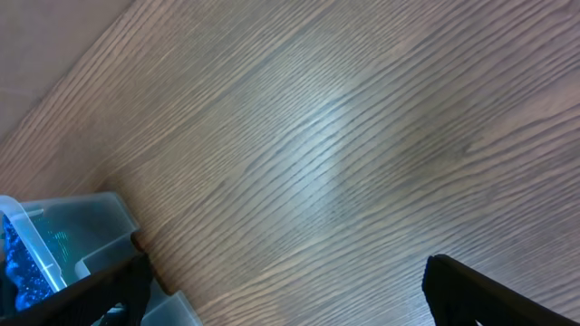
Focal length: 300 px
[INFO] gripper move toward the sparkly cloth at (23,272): Left by 276 mm / down by 160 mm / forward by 155 mm
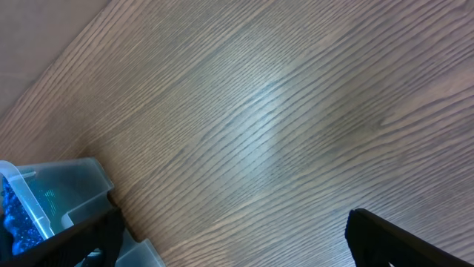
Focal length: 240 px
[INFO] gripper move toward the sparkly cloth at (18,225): Left by 276 mm / down by 162 mm / forward by 153 mm
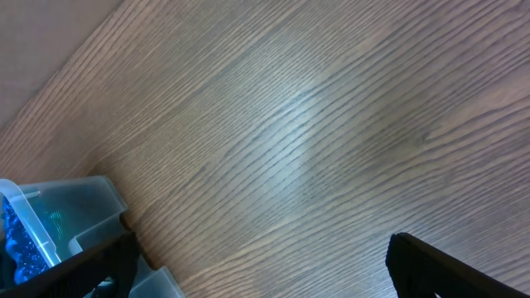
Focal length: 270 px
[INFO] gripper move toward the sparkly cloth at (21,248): Left by 276 mm / down by 160 mm / forward by 155 mm
